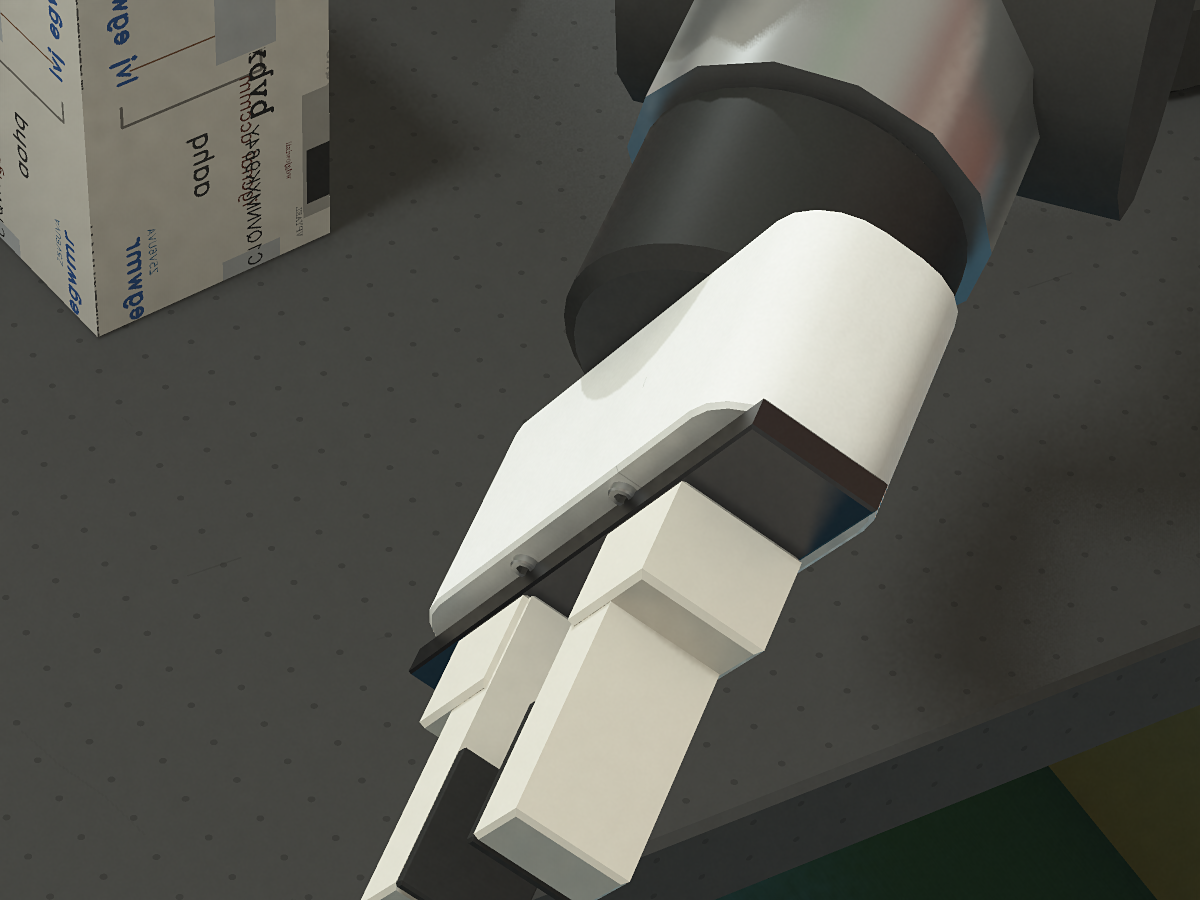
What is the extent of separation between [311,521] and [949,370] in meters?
0.168

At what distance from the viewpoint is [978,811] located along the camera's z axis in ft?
6.131

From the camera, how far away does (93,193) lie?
34.80 inches

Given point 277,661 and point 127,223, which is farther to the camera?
point 127,223

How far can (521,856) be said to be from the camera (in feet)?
1.799

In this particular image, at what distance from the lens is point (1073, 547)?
879mm

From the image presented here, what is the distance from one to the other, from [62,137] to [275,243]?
0.075 metres

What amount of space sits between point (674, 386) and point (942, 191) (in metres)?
0.074

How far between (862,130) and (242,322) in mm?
335

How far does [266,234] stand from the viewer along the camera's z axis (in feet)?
3.059

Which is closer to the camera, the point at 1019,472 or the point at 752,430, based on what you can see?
the point at 752,430

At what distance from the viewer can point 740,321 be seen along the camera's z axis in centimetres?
56.7

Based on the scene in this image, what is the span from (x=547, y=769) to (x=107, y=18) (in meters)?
0.358

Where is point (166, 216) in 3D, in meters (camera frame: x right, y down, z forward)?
(-0.107, -0.057, 0.905)

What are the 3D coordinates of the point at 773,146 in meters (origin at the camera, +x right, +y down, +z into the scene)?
(0.029, -0.051, 0.612)

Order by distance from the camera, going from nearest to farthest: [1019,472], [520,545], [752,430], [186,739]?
[752,430]
[520,545]
[186,739]
[1019,472]

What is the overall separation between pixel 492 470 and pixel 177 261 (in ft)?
0.325

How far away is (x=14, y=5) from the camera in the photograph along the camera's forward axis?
87.2 cm

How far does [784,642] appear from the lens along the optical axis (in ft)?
2.796

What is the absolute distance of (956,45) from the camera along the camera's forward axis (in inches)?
24.77

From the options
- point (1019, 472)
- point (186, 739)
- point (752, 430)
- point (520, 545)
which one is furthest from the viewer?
point (1019, 472)

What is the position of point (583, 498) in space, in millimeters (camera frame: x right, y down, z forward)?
(-3, 8, 588)
